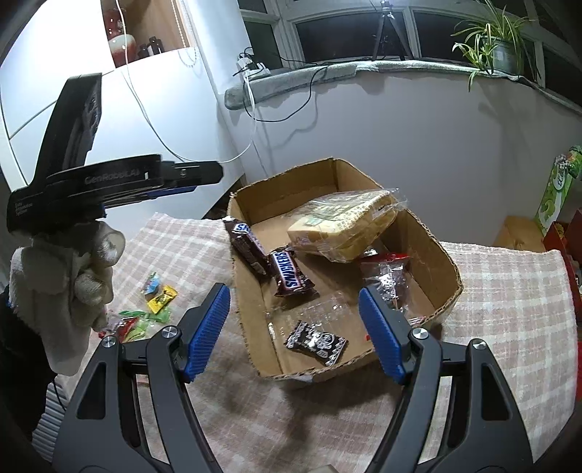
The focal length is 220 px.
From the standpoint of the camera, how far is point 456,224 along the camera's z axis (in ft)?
2.00

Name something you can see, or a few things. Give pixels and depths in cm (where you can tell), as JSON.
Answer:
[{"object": "checked pink-and-white cloth", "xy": [509, 302]}, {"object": "shallow brown cardboard box", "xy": [442, 255], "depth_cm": 15.6}, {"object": "black-and-white patterned candy", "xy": [315, 342], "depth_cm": 17.7}]

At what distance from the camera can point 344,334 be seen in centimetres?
18.5

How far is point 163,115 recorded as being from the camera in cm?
47.6

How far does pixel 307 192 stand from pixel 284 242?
92mm

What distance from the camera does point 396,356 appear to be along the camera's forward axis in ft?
0.21

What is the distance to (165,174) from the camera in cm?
12.8

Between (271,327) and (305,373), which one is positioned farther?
(271,327)

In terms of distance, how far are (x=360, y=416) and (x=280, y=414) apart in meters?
0.07

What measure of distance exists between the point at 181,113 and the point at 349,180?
0.54 meters

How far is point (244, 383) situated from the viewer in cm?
17.4

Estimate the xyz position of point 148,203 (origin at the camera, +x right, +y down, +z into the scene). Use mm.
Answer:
(-369, -67, 487)

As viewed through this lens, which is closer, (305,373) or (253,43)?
(305,373)

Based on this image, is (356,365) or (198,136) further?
(198,136)

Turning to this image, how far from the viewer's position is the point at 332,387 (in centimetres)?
15.6

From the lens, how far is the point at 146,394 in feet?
0.54

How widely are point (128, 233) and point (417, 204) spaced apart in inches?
32.39

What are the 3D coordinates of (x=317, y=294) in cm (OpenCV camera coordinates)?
(2.6, 6.7, 22.6)
